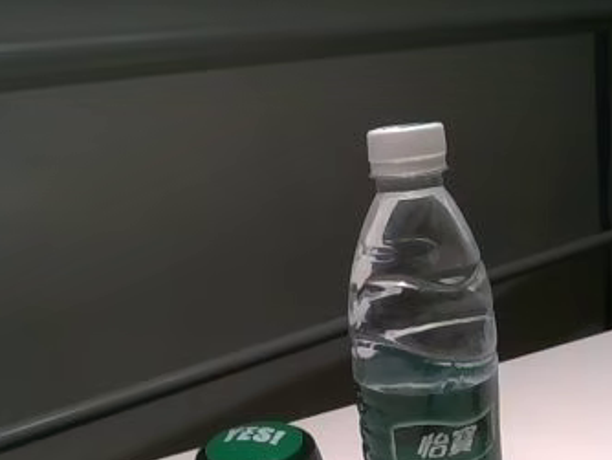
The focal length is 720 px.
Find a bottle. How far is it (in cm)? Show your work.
Position in the image: (420, 290)
Opposite edges: (357, 384), (494, 374)
Span in pixels = sqrt((494 - 357)^2 + (384 - 374)^2) = 137 px
Actual span: about 5.9 cm
Distance from the camera = focal length * actual span / span in pixels = 720 * 5.9 / 137 = 31.0 cm
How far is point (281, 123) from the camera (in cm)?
98.7
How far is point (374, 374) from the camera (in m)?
0.304
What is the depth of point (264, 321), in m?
1.038
